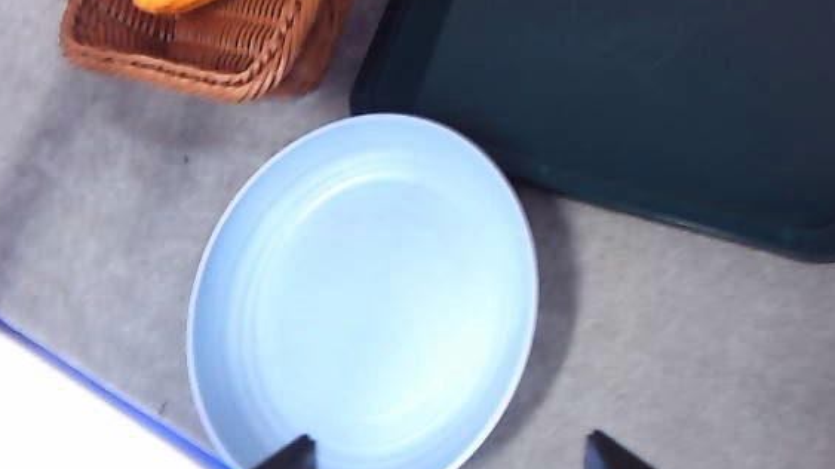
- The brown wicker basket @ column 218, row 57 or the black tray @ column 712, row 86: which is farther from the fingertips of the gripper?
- the brown wicker basket
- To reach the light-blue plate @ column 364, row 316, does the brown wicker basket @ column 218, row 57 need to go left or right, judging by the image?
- right
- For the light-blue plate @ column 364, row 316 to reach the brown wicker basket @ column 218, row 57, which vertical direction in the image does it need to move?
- up
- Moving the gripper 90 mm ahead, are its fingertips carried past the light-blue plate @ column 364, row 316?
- nope
